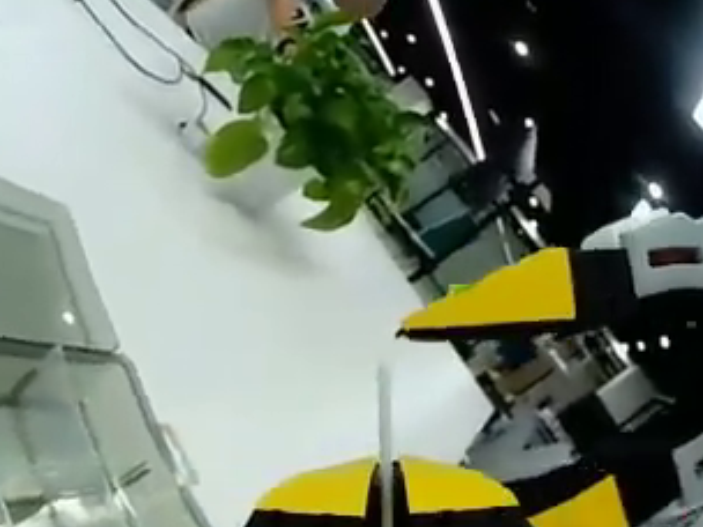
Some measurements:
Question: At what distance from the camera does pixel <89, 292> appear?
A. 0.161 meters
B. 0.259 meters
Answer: B

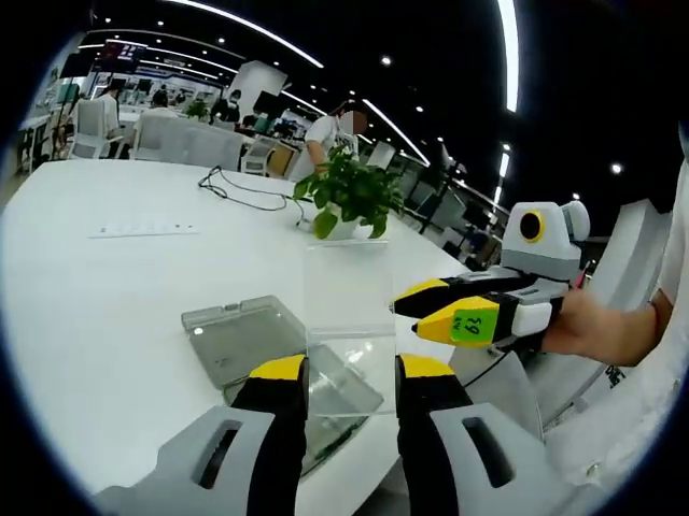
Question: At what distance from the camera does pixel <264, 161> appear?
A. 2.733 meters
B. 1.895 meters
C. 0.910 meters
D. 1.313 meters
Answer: A

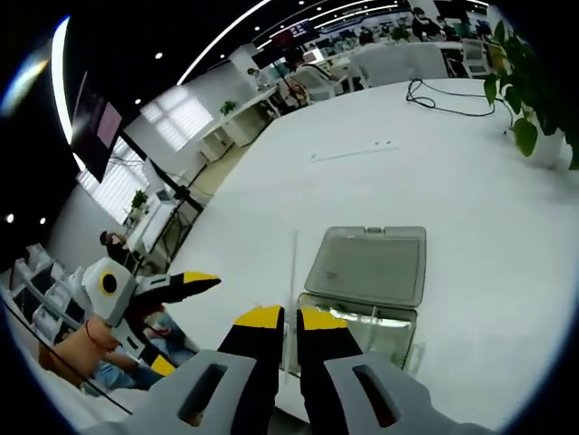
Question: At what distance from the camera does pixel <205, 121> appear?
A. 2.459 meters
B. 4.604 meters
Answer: B

